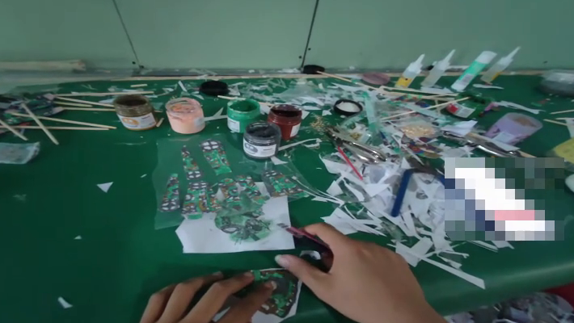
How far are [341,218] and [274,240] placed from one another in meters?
0.095

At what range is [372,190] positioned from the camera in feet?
1.207

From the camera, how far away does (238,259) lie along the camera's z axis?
0.871 feet

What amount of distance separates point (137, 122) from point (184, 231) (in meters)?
0.247

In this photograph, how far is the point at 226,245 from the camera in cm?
27.4

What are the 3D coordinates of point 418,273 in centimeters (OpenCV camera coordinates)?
(14.2, 16.1, 28.6)

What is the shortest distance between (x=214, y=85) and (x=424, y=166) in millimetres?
441

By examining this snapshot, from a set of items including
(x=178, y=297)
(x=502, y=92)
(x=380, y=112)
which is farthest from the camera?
(x=502, y=92)

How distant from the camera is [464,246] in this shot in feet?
1.042

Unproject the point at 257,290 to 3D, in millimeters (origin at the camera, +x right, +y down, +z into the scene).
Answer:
(-28, 159, 230)

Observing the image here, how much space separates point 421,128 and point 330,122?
16.5 centimetres

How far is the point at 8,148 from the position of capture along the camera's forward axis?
0.341 meters

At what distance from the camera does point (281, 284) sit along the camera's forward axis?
0.820ft

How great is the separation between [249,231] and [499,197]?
16.71 inches

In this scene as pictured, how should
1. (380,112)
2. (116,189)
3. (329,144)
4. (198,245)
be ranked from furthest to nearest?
(380,112) > (329,144) > (116,189) > (198,245)

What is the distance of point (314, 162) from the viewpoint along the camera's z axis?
39.8cm

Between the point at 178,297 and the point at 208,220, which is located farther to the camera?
the point at 208,220

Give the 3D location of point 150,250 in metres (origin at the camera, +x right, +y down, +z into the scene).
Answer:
(-0.144, 0.125, 0.257)

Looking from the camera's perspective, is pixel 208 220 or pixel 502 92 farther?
pixel 502 92

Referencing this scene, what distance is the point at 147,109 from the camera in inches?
15.52

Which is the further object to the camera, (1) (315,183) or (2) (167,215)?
(1) (315,183)

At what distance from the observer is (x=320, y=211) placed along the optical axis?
0.330m

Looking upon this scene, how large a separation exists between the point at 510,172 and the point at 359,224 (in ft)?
1.029
